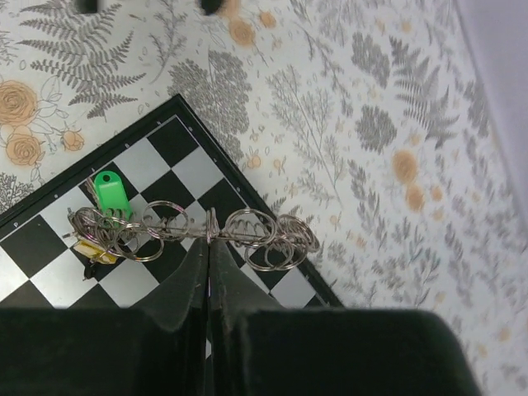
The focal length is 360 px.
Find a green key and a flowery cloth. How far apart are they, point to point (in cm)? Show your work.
Green key: at (109, 189), depth ≈ 28.3 cm
Flowery cloth: at (330, 87), depth ≈ 41.2 cm
Gap across the image ≈ 25.1 cm
Depth gap = 41.2 - 28.3 = 12.9 cm
Total distance = √(gap across the image² + depth gap²) = √(25.1² + 12.9²) = 28.2 cm
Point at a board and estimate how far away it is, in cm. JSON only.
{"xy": [14, 267], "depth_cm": 26.5}
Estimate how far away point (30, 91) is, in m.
0.305
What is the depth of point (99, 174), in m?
0.291
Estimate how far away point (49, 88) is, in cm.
31.0
